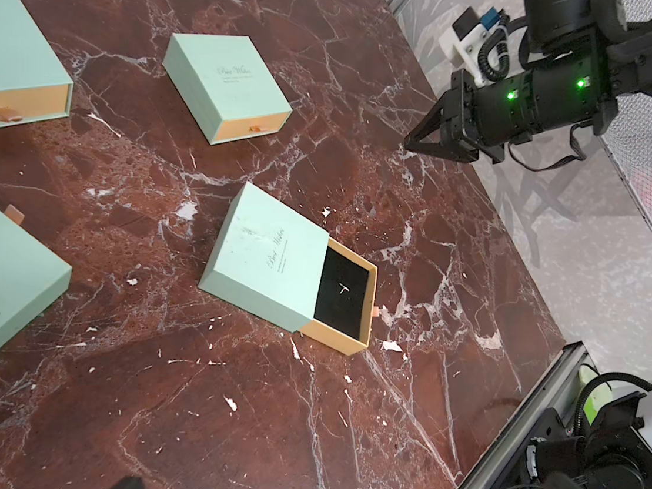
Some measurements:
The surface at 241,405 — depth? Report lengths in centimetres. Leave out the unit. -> 30.4
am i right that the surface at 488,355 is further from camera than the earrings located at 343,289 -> Yep
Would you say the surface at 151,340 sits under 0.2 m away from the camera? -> Nope
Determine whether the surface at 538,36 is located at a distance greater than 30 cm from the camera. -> Yep
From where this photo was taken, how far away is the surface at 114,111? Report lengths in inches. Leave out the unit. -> 14.0
